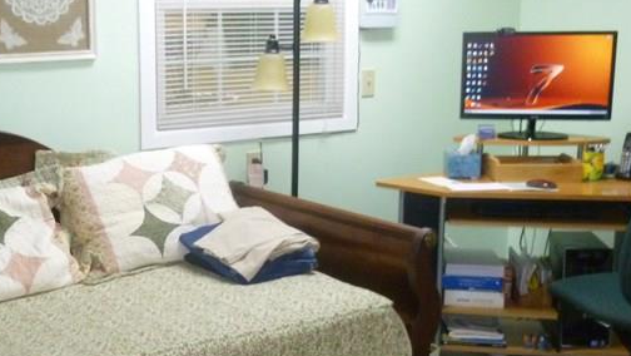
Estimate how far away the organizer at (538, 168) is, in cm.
382.9
